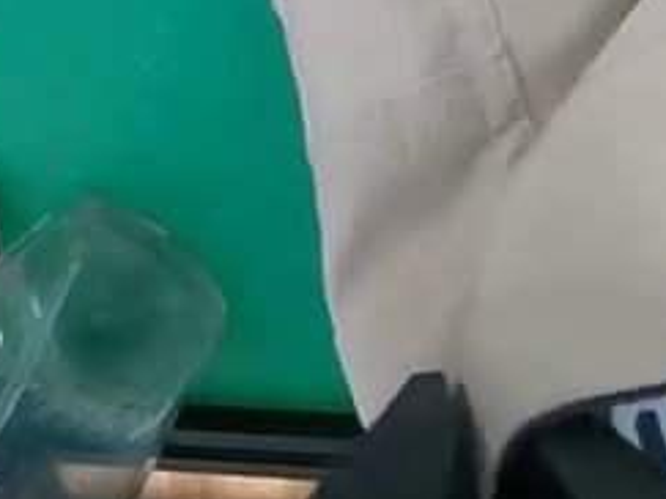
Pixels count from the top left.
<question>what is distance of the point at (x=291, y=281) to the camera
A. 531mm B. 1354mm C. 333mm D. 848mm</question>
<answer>C</answer>
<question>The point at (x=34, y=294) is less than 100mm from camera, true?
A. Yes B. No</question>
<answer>B</answer>
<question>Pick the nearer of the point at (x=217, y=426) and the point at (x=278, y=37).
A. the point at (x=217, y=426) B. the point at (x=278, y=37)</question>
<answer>B</answer>
